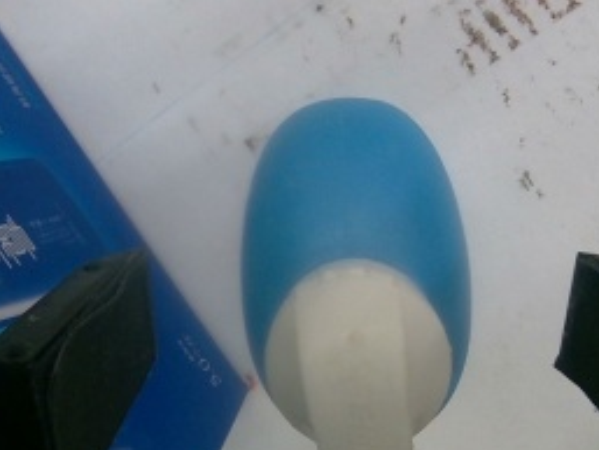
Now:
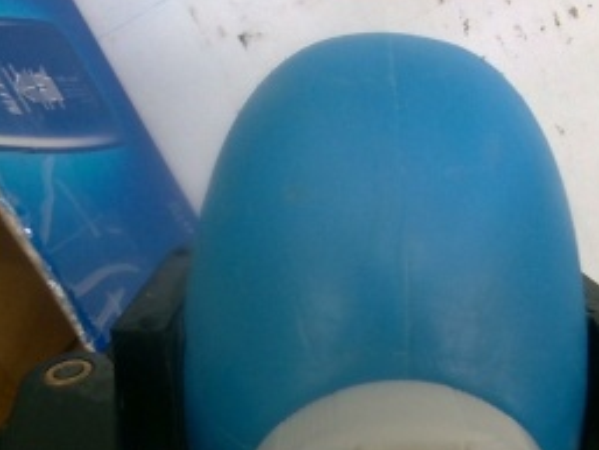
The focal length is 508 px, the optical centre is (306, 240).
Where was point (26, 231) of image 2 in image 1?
out of view
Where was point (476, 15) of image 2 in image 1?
[516, 82]
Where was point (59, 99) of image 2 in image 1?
[30, 249]
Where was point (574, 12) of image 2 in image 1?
out of view
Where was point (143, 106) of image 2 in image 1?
[148, 228]
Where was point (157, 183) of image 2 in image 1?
[164, 317]
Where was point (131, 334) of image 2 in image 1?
on the gripper
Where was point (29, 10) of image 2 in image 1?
[1, 151]
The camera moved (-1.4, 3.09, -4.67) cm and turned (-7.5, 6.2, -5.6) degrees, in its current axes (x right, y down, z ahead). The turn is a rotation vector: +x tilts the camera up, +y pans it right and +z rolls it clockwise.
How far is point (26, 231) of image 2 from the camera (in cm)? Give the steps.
In image 1: out of view, so can't triangulate
Depth by eye ≈ 16.7 cm
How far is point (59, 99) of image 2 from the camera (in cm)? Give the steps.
In image 1: (30, 249)
Lens distortion: small
Corrected for the turn = (30, 249) rotated by (7.5, -6.2, 5.6) degrees = (-45, 148)
Parallax in x = -45 - 59 = -104 px
Pixels from centre = -45 - 306 = -351 px
Depth = (focal length * move right - pixels from centre * move ahead) / parallax = (508 * (-1.4) - (-351) * (-4.67)) / (-104) = (-711.2 - 1639.17) / (-104) = -2350.37 / (-104) = 22.6 cm
